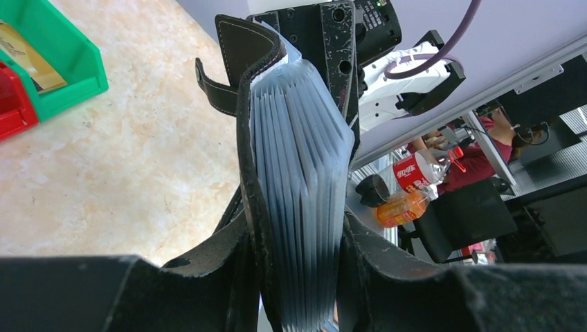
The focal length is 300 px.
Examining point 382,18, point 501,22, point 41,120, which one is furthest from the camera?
point 501,22

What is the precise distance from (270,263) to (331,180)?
33 mm

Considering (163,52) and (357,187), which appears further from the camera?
(357,187)

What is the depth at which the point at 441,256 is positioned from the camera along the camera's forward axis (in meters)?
2.376

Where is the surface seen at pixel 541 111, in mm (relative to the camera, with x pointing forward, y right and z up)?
(865, 713, 159)

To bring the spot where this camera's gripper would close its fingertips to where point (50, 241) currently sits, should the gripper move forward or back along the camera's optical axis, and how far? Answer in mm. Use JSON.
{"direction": "forward", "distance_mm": 218}

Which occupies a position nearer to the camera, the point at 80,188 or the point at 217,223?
the point at 80,188

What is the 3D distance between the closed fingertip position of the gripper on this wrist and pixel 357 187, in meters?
0.865

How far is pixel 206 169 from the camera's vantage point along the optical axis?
594mm

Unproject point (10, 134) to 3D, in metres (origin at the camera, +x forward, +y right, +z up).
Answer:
(0.359, -0.350, 0.038)

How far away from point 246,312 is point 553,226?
5.288 meters

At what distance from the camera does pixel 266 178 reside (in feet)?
0.293

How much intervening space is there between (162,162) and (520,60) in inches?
33.61

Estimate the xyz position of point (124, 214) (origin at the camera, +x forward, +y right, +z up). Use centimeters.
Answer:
(44.3, -26.0, -7.3)

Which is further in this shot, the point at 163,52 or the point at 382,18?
the point at 163,52

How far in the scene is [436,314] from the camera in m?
0.042

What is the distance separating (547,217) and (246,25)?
5.276 meters

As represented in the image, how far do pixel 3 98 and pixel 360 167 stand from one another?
2.880ft

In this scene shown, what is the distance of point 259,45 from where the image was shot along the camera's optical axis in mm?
187

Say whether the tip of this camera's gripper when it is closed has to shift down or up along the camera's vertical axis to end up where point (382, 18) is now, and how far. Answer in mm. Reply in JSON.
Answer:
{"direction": "up", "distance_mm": 152}

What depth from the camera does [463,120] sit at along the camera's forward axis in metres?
1.059

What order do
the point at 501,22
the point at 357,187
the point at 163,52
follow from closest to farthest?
the point at 163,52 → the point at 501,22 → the point at 357,187

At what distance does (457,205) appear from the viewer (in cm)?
267.7

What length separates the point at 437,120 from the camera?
862 millimetres

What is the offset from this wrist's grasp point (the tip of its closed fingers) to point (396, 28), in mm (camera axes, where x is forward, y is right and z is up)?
(121, 90, 144)

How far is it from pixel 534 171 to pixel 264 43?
5372 millimetres

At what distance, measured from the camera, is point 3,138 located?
35.5 centimetres
